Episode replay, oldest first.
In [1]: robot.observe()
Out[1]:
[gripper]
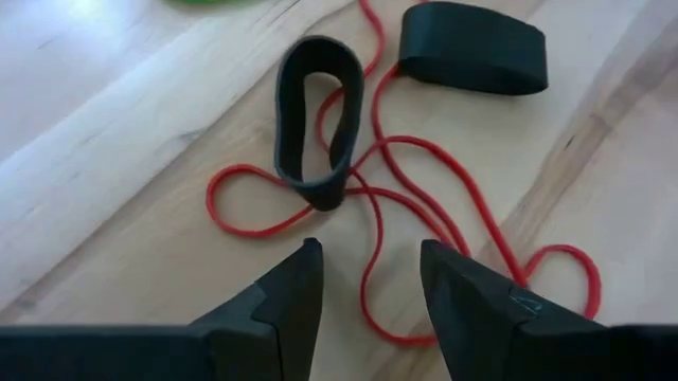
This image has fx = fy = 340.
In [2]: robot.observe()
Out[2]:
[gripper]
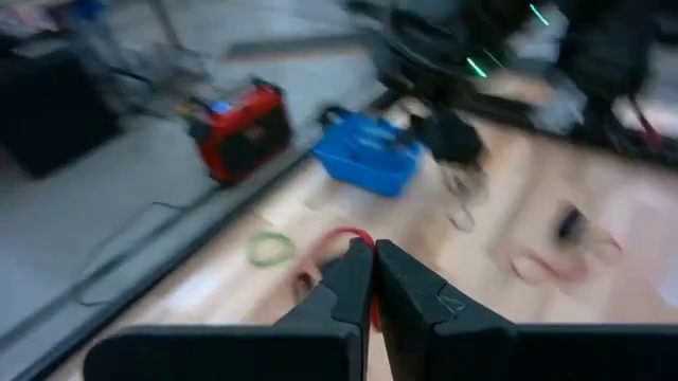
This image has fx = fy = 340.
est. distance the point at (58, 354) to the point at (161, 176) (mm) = 1816
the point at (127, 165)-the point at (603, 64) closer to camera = point at (603, 64)
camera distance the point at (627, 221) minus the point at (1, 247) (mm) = -1309
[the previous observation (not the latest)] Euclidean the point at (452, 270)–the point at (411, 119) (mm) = 63
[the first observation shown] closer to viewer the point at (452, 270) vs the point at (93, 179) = point at (452, 270)
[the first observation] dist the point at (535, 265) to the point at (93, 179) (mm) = 149
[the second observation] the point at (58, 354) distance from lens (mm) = 383
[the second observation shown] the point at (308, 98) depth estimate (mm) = 2465
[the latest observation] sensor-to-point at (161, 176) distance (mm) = 2015
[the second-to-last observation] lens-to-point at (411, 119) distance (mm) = 125
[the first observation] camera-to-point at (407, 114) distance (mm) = 126
